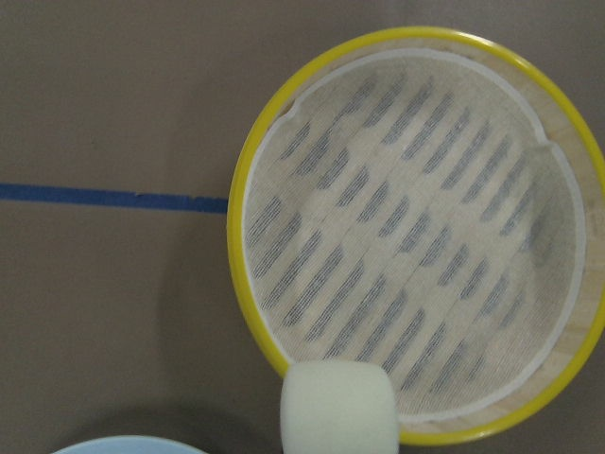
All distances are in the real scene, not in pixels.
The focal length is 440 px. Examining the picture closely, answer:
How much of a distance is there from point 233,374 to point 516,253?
0.630ft

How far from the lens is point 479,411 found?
0.243m

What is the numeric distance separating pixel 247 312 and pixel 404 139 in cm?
14.4

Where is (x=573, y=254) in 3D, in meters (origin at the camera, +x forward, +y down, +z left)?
(0.267, 0.016, -0.165)

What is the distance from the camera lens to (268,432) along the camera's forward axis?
0.886 ft

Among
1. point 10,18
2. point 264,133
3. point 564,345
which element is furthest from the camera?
point 10,18

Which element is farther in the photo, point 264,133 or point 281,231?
point 281,231

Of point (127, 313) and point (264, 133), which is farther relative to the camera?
point (127, 313)

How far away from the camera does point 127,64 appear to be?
283 mm

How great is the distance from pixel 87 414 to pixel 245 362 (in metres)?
0.096

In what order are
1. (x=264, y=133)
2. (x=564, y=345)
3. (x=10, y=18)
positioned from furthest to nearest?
(x=10, y=18) > (x=564, y=345) > (x=264, y=133)

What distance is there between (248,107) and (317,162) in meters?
0.067

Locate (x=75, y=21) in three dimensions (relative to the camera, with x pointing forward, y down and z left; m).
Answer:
(0.282, -0.134, 0.147)

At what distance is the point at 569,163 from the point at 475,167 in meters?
0.055

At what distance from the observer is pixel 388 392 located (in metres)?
0.119

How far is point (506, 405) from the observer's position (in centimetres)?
24.1

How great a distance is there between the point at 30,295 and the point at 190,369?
10.5 cm

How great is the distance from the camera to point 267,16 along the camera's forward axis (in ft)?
0.982

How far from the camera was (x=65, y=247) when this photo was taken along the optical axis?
267 millimetres

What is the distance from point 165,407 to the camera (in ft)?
0.867

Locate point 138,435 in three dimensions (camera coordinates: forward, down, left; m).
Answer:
(0.261, 0.123, 0.098)

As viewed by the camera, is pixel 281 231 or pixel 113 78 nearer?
pixel 281 231

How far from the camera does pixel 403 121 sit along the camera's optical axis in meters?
0.272
